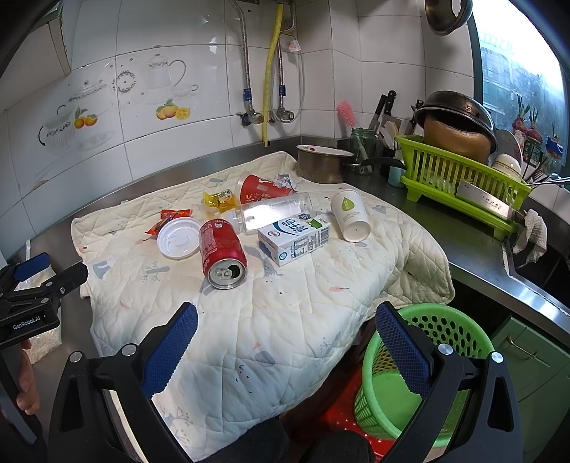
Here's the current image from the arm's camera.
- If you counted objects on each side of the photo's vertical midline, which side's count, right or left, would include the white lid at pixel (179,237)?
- Left.
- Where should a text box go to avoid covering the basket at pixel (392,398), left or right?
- Left.
